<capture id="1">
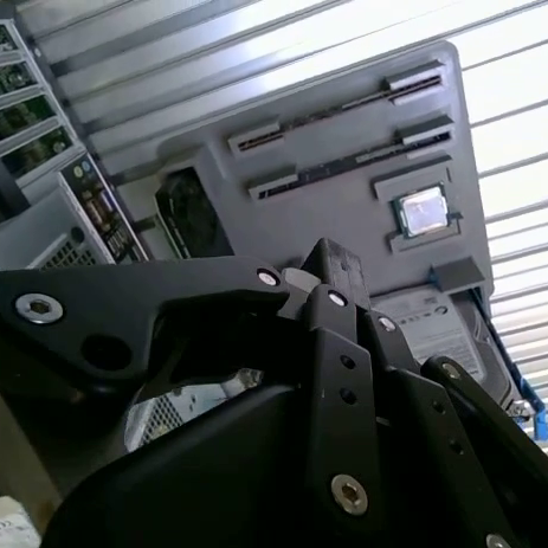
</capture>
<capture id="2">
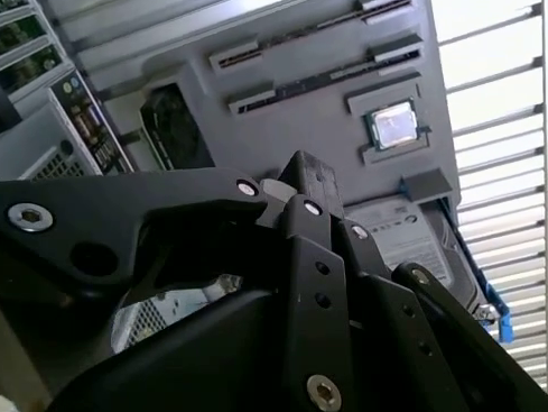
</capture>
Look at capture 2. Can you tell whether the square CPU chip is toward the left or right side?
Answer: Right.
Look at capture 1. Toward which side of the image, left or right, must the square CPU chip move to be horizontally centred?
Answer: Left.
